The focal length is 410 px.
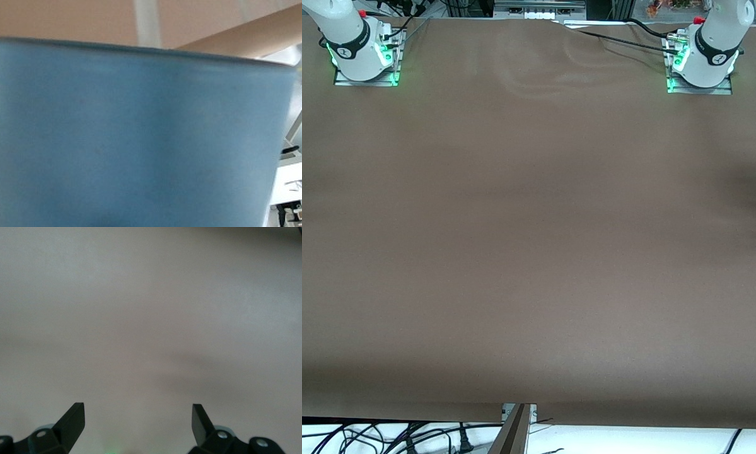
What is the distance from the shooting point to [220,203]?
87 mm

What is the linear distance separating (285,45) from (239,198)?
0.078 m

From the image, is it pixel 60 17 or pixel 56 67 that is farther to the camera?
pixel 60 17

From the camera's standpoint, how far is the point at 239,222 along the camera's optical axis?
0.302ft

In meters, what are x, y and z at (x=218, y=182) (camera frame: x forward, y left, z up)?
(0.085, -0.014, -0.014)

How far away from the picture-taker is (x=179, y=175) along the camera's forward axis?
8.1cm

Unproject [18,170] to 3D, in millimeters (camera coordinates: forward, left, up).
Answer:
(86, 27, -12)

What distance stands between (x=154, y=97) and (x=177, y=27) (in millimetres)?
401

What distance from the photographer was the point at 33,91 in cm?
8.0

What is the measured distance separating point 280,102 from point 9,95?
57mm

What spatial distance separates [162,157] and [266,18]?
0.091 m

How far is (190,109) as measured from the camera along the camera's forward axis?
7.8 centimetres

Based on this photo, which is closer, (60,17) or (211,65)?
(211,65)

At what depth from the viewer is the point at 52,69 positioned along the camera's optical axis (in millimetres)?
77

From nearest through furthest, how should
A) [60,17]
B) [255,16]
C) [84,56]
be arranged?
1. [84,56]
2. [60,17]
3. [255,16]

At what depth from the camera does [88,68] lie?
7.5 cm

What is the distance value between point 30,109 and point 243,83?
0.042m

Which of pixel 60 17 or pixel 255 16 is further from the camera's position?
pixel 255 16

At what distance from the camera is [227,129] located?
8.2 cm

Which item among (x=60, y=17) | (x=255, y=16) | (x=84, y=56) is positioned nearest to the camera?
(x=84, y=56)

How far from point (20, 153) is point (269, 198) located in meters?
0.059

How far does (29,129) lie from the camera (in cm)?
8.2

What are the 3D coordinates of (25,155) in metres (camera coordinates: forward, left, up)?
(0.084, 0.025, -0.008)
